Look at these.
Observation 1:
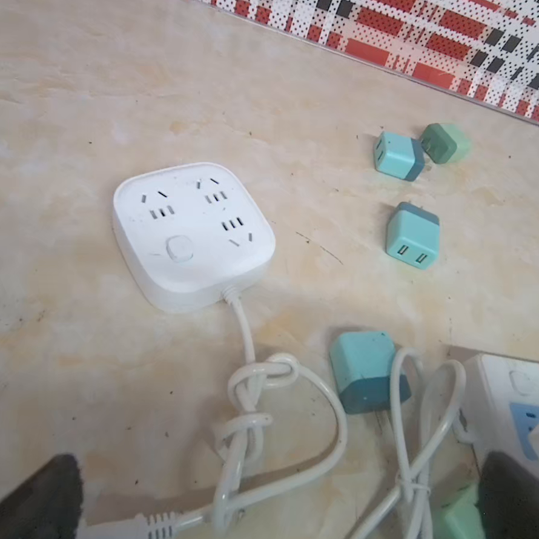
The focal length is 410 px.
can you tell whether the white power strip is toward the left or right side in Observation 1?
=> right
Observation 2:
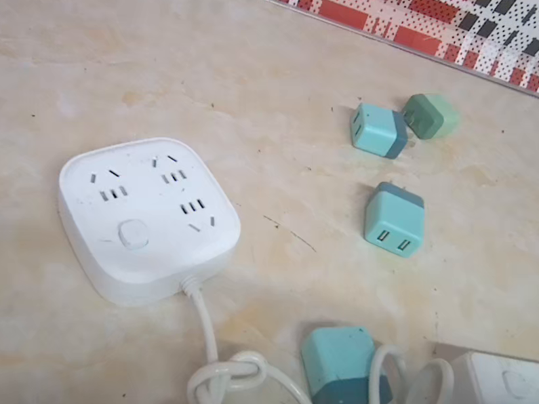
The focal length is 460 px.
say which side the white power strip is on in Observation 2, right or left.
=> right
